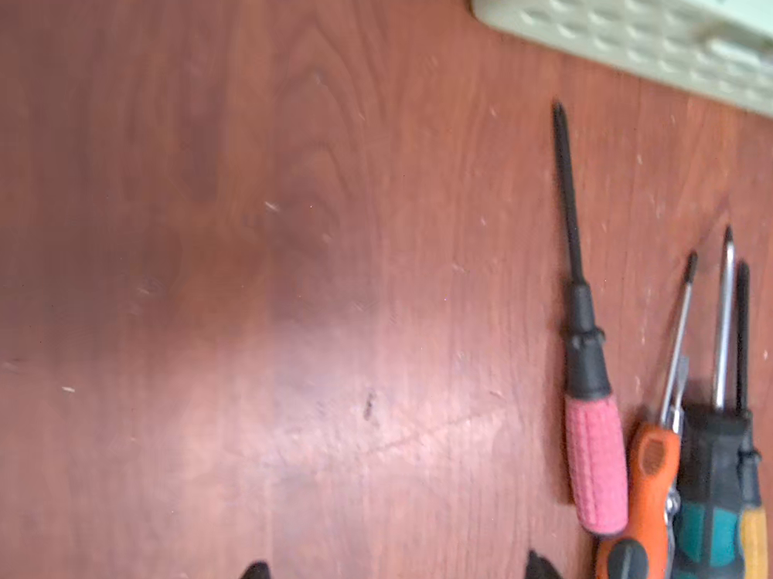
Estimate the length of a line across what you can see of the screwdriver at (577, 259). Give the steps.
Physical size ≈ 16.1 cm
Opposite edges: (562, 106), (604, 535)
Apparent size = sqrt((604 - 562)^2 + (535 - 106)^2) = 431 px
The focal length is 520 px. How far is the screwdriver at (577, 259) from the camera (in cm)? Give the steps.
Distance from the camera = focal length * physical size / apparent size = 520 * 16.1 / 431 = 19.4 cm
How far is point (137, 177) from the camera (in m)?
0.160
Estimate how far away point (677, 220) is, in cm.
22.6
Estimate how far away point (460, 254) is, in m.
0.196
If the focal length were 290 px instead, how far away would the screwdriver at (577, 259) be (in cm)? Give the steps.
Distance from the camera = focal length * physical size / apparent size = 290 * 16.1 / 431 = 10.8 cm
